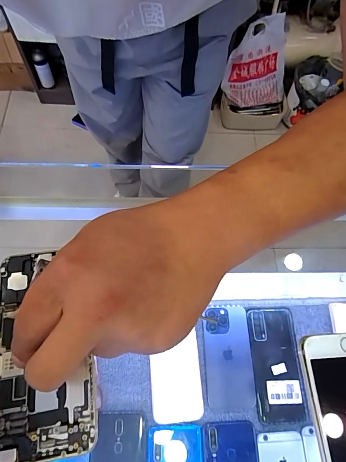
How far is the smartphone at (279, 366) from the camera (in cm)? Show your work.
Edge pixels: (268, 308), (283, 423)
True size across the line of sight ~ 17.9 cm
Size in the image = sqrt((283 - 268)**2 + (423 - 308)**2) = 116 px
Focal length ~ 310 px
Depth = focal length * true size / size in the image = 310 * 17.9 / 116 = 47.8 cm
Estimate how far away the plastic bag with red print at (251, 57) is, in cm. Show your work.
Edge pixels: (259, 18), (256, 106)
True size across the line of sight ~ 38.4 cm
Size in the image = sqrt((259 - 256)**2 + (106 - 18)**2) = 88 px
Depth = focal length * true size / size in the image = 310 * 38.4 / 88 = 135.3 cm
